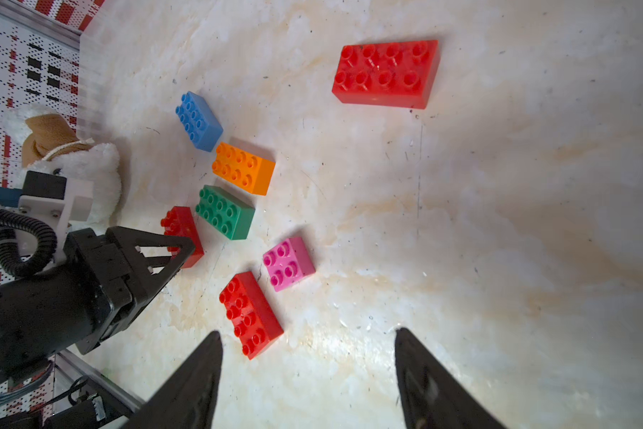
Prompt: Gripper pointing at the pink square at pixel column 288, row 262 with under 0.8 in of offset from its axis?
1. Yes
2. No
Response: 2.

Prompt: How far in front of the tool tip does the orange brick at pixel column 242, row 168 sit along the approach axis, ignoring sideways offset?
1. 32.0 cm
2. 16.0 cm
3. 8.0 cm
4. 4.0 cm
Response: 2.

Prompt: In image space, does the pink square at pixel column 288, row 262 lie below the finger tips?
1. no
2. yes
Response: 1.

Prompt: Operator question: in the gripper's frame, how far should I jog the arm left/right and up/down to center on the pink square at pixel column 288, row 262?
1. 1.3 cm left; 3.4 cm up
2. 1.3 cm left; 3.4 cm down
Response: 2.

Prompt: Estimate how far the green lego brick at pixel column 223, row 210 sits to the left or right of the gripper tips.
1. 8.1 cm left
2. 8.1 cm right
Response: 1.

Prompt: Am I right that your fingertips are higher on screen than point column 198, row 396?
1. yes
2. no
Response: 1.

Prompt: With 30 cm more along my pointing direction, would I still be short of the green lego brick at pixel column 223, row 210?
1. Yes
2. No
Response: 2.

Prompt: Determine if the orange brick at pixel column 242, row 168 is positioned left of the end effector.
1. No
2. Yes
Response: 2.

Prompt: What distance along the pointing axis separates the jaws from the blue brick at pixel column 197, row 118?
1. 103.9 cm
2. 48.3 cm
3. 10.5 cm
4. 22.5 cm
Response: 4.

